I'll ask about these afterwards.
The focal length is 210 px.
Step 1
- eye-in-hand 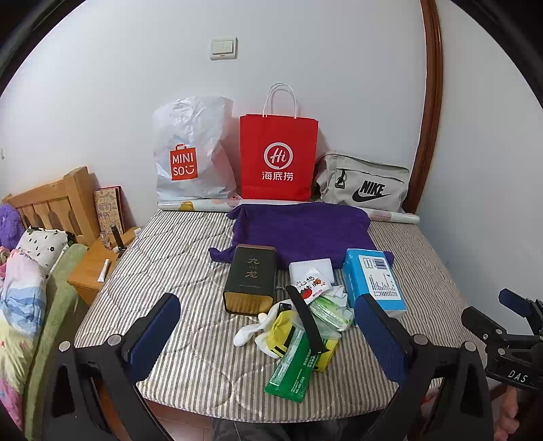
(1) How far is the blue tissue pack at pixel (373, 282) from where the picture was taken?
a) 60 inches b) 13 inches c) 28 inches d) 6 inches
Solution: b
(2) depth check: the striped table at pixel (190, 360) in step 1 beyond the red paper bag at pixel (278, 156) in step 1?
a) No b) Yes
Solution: a
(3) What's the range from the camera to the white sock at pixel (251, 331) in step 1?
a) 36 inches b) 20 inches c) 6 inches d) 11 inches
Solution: d
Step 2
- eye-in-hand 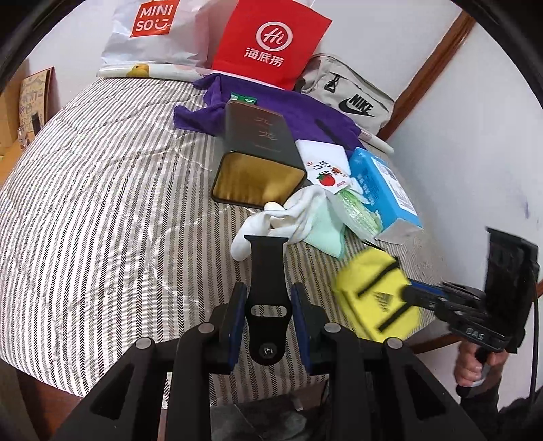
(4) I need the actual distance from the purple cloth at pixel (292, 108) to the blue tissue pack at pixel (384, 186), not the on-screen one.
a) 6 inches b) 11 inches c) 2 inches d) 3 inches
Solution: b
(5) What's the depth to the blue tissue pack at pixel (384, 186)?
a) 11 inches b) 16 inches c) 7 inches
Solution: a
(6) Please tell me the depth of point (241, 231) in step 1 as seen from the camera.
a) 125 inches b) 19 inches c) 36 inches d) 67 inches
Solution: b
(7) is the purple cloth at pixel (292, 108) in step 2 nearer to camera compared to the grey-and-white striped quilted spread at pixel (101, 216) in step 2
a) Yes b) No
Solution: b
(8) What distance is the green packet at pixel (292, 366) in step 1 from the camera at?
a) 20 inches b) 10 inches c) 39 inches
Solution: b
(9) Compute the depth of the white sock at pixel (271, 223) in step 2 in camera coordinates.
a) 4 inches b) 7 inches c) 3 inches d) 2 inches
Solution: b
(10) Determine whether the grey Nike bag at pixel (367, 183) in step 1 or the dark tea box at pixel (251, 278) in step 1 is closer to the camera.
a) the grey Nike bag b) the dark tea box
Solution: b
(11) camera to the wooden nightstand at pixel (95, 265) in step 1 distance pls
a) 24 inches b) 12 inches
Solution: a
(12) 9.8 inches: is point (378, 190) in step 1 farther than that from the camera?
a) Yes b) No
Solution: a
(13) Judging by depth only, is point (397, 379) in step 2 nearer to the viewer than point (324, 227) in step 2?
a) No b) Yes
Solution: b
